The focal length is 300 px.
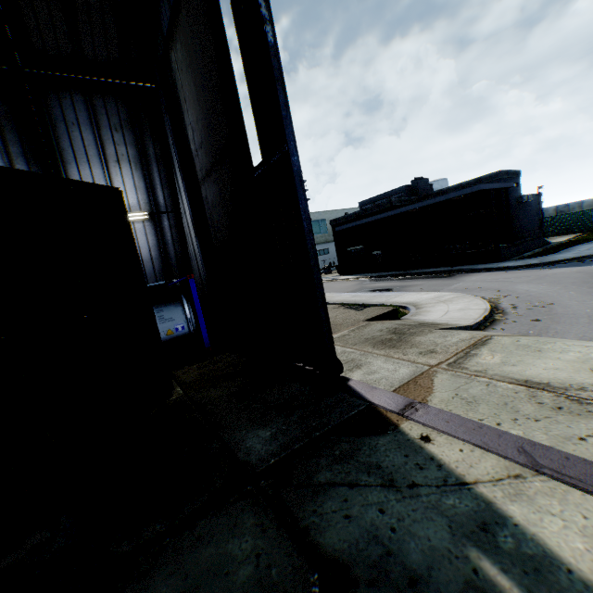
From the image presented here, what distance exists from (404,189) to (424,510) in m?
33.1

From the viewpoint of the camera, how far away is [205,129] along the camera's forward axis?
8.94 meters

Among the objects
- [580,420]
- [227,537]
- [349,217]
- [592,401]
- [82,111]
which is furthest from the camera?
[349,217]

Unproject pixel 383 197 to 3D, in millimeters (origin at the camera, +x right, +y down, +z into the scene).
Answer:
(9944, -11326, 34031)

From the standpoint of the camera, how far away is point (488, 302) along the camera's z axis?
1299 cm

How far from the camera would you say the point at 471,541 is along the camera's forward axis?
108 inches

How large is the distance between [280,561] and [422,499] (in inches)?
63.8

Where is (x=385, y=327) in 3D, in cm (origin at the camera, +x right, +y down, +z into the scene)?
(300, 104, 995)

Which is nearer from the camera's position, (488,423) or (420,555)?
(420,555)

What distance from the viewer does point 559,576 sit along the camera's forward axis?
235 cm

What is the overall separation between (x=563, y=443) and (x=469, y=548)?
6.65ft

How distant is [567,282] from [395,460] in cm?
1527

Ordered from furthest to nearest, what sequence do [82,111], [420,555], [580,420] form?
1. [82,111]
2. [580,420]
3. [420,555]

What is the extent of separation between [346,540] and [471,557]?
3.62 feet

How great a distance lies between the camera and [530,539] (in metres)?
2.65

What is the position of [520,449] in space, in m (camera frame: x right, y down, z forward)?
(2.73, 1.87, 3.62)

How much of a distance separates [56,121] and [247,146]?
894 cm

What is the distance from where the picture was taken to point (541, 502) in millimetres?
2965

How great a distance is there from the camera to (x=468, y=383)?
5.46 m

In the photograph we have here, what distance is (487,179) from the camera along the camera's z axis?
25406 millimetres

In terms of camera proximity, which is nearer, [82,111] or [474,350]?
[474,350]

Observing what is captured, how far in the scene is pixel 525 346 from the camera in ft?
21.3
